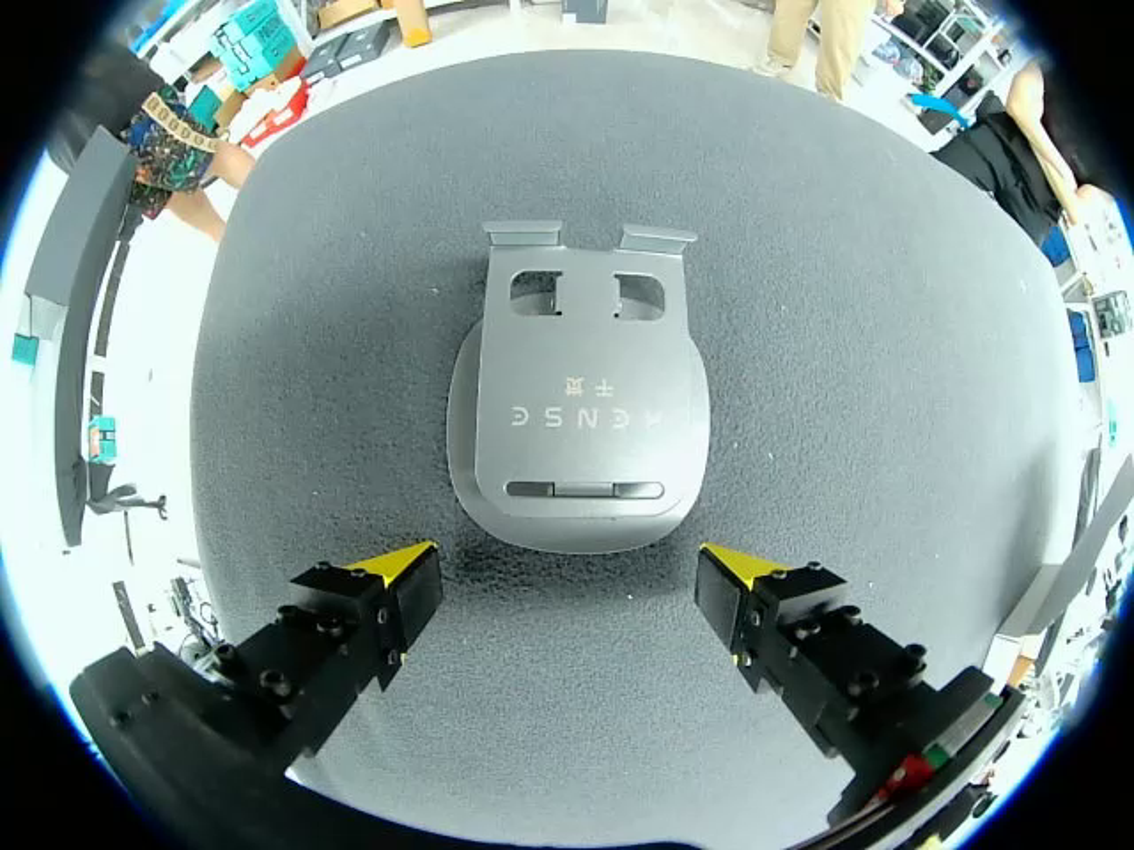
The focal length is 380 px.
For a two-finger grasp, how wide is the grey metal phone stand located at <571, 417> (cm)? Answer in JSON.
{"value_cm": 8.4}
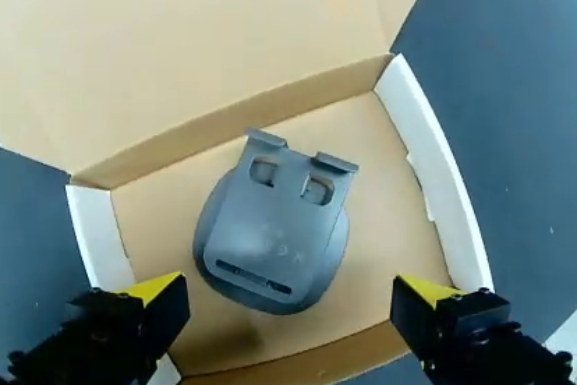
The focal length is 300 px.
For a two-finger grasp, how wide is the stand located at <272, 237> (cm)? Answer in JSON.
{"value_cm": 8.2}
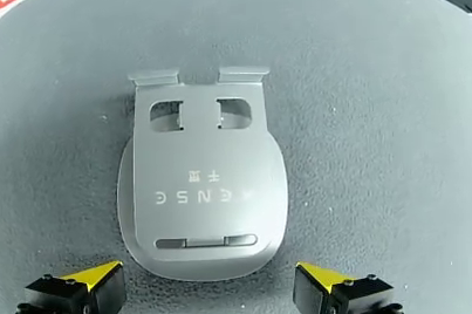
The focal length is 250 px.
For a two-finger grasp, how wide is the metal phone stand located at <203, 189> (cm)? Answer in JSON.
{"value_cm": 8.4}
